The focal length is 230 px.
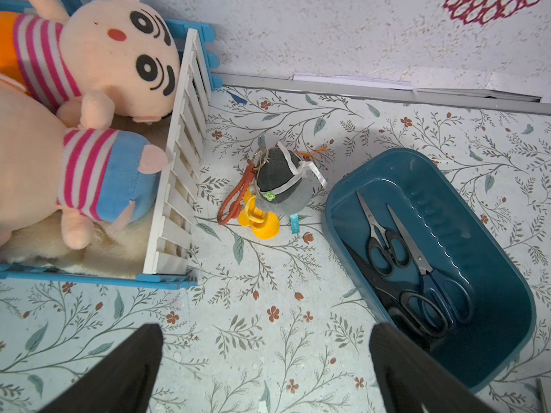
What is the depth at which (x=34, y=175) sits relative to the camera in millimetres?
177

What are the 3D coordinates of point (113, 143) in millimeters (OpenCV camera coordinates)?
(-148, -54, 207)

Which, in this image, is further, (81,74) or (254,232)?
(254,232)

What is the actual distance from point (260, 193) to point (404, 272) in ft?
0.719

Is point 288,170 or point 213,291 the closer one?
point 288,170

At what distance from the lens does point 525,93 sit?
0.426m

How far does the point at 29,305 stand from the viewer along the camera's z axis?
275 mm

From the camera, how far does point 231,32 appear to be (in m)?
0.346

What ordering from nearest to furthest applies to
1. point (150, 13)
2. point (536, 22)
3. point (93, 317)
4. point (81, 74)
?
point (81, 74) → point (150, 13) → point (93, 317) → point (536, 22)

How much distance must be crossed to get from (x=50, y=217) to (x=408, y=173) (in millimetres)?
421

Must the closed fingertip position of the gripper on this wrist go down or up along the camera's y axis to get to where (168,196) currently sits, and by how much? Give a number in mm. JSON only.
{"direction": "up", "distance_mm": 59}

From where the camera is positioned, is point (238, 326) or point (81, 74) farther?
point (238, 326)

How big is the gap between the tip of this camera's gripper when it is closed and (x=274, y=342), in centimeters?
21.8

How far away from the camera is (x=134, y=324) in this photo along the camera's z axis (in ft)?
0.912

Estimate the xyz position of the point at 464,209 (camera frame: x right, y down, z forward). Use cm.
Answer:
(23.9, 0.4, 29.7)

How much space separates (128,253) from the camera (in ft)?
0.747

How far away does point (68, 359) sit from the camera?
0.864ft

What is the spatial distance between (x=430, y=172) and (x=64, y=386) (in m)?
0.503

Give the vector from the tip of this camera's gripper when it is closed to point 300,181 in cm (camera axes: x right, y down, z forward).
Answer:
(3.0, -7.7, 17.2)

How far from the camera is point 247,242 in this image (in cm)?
31.4

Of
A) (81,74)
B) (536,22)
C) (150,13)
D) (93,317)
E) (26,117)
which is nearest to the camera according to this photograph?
(26,117)

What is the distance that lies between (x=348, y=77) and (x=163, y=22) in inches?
11.47

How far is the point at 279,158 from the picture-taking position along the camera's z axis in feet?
0.861

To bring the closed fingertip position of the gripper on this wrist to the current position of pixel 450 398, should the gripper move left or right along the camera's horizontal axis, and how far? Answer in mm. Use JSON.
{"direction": "right", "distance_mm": 45}

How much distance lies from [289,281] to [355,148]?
0.214m

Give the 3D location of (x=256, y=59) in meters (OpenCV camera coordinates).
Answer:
(-0.032, -0.230, 0.384)

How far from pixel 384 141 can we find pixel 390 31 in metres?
0.151
